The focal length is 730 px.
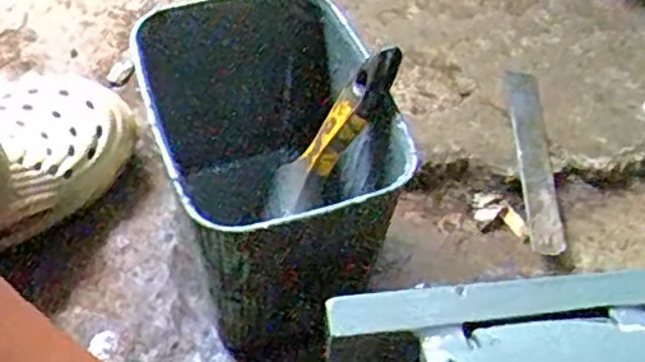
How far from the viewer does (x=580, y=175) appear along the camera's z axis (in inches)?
21.67

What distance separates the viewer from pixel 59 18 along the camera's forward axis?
0.683 meters

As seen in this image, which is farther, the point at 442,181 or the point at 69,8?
the point at 69,8

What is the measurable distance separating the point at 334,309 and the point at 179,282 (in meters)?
0.197

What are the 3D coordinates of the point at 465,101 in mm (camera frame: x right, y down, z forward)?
(116, -65, 593)

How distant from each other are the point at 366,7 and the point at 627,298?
0.396m

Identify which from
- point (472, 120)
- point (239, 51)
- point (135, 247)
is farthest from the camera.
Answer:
point (472, 120)

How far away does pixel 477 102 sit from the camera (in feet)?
1.955

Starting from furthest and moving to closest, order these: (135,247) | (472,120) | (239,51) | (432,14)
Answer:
(432,14) > (472,120) > (135,247) > (239,51)

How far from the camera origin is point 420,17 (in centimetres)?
64.5

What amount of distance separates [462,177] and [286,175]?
0.162 metres

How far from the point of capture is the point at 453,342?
32.7 centimetres

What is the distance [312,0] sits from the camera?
1.449 feet

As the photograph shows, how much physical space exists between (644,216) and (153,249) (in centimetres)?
36.1

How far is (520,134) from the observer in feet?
1.878

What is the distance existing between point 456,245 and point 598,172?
12.8 cm

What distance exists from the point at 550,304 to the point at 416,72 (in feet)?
0.977

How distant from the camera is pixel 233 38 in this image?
444 millimetres

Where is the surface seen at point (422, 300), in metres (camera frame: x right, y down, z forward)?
(0.046, 0.055, 0.337)

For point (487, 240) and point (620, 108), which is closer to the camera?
point (487, 240)

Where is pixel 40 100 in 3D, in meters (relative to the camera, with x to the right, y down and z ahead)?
(-0.204, -0.059, 0.533)

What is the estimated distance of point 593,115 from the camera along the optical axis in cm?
59.8

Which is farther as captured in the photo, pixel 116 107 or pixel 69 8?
pixel 69 8
